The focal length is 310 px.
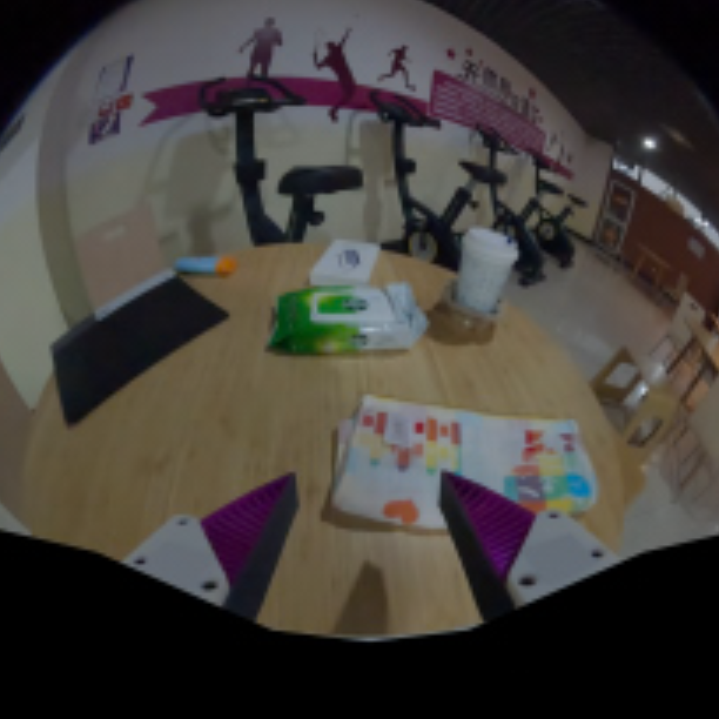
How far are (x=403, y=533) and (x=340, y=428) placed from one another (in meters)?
0.129

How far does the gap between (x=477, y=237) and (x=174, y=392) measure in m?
0.466

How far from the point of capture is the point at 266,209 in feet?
6.250

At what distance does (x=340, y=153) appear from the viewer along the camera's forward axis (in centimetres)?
190.7

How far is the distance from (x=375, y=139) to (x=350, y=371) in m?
2.353

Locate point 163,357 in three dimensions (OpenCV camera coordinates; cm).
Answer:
(-27.9, -0.3, 37.6)

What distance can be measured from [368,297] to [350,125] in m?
2.108

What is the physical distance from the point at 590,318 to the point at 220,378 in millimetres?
3206

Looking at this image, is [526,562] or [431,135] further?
[431,135]

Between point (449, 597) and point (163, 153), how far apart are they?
212.7 centimetres

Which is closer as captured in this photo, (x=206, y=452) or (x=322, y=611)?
(x=322, y=611)

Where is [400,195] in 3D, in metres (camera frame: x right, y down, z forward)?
(0.278, -1.160, 1.953)

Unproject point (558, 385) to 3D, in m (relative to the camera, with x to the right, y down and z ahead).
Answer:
(0.306, 0.040, 0.403)

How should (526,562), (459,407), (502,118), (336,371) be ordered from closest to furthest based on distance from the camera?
(526,562), (459,407), (336,371), (502,118)

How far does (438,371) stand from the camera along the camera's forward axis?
0.405 m

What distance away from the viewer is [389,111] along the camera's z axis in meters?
1.505

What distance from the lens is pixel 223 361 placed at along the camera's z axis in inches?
15.13

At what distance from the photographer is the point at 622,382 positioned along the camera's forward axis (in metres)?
1.711

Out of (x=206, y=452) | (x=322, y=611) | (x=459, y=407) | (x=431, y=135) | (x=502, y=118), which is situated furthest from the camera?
(x=502, y=118)

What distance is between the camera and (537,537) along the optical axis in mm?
75

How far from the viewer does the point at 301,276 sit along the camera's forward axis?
0.576 meters

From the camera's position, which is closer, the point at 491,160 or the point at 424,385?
the point at 424,385

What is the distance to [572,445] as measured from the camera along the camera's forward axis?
0.297 m
